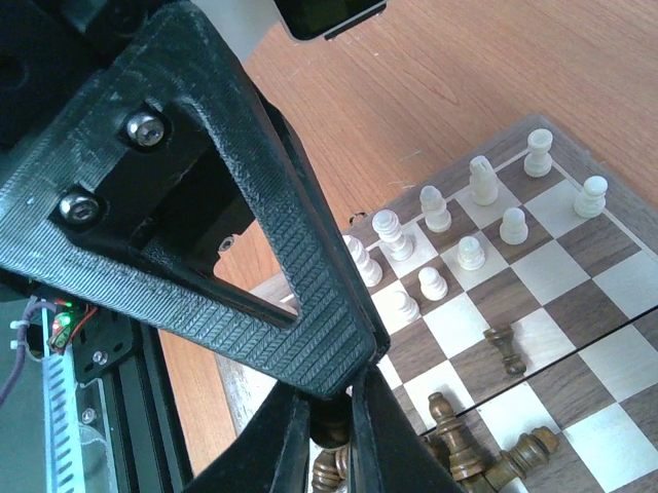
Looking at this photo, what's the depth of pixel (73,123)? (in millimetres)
77

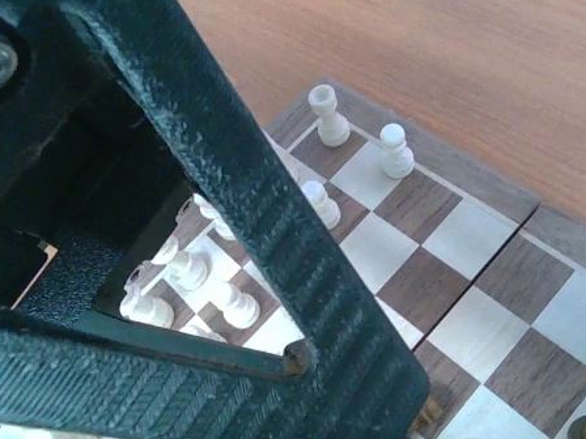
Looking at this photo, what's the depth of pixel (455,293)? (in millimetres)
213

